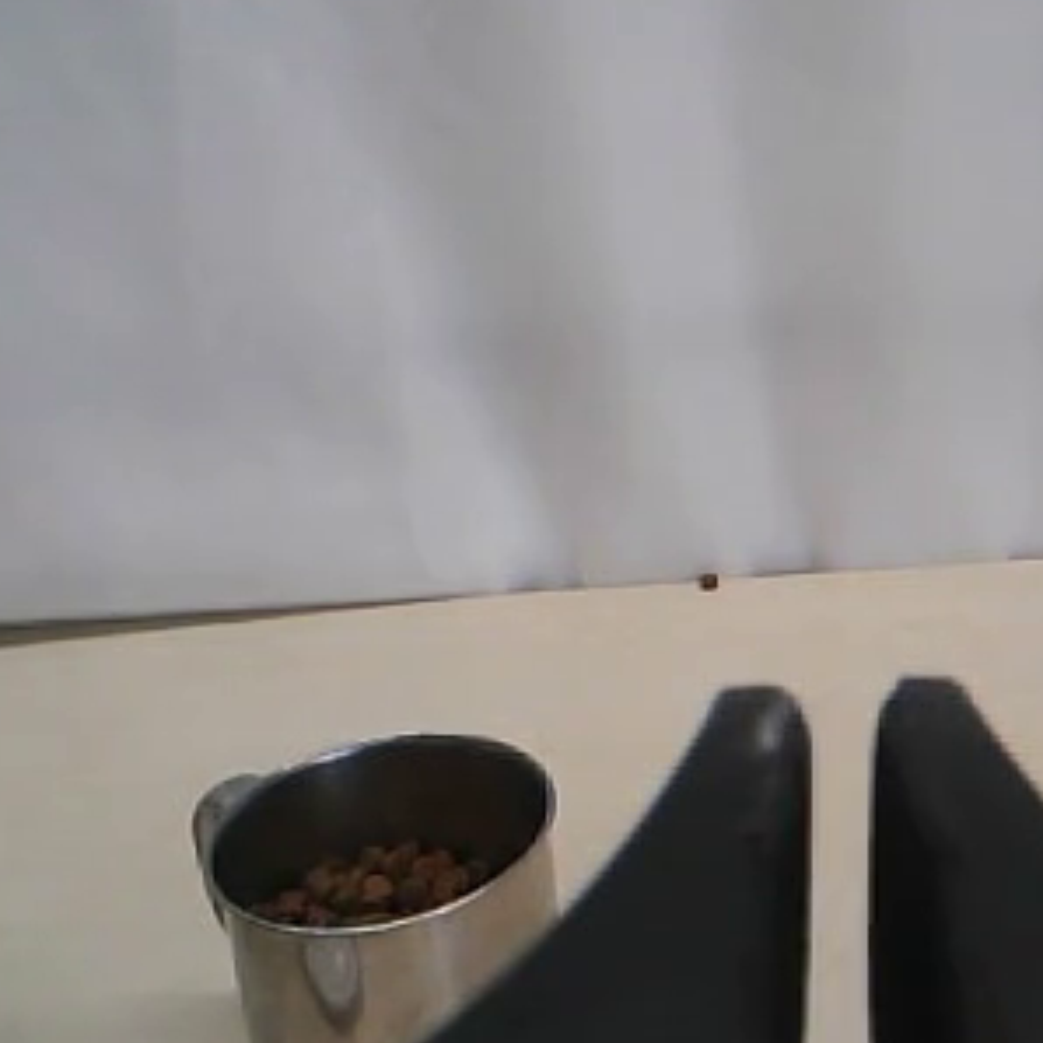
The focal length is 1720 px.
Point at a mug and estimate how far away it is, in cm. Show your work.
Location: (337, 999)
Endpoints: (234, 955), (550, 874)
Size in pixels = sqrt((550 - 234)**2 + (955 - 874)**2) = 326 px
Real size ~ 7.3 cm
Distance = focal length * real size / size in pixels = 1720 * 7.3 / 326 = 38.5 cm
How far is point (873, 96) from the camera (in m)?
0.667
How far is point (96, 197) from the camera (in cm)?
65.5
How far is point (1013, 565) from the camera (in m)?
0.731
